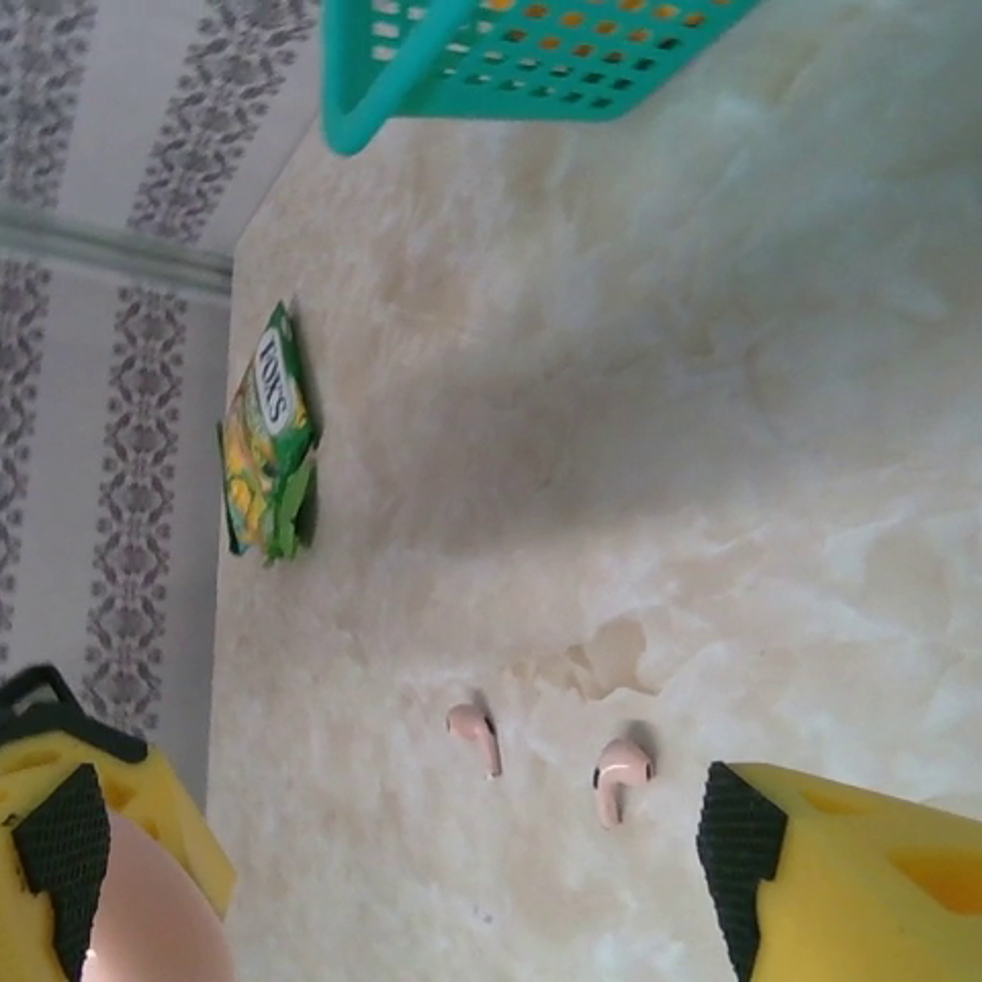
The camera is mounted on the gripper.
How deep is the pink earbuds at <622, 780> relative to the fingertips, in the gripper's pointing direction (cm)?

12.4 cm

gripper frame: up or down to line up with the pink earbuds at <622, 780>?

down

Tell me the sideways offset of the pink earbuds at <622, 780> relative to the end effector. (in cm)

7.1 cm right

